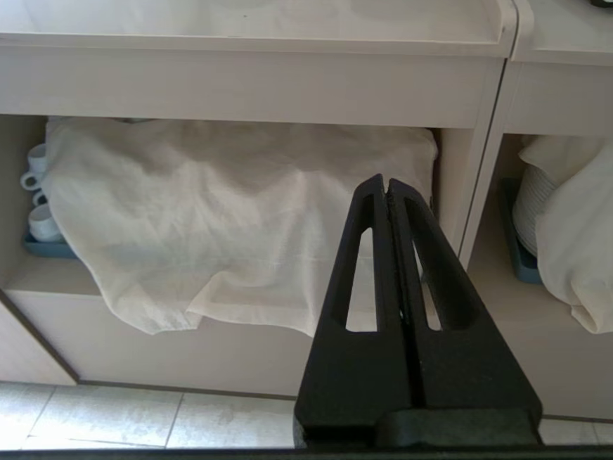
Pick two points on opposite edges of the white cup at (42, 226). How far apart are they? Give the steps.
Actual span ≈ 7.0 cm
Opposite edges: (34, 208), (50, 242)
Span in the image = √((50 - 34)² + (242 - 208)²) = 38 px
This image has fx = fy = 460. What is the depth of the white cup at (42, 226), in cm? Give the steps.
Depth = focal length · actual span / span in the image = 460 · 7.0 / 38 = 84.7 cm
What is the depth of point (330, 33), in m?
0.465
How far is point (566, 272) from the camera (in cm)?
77.3
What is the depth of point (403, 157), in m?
0.770
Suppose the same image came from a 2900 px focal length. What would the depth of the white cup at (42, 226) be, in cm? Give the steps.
Depth = focal length · actual span / span in the image = 2900 · 7.0 / 38 = 534.2 cm
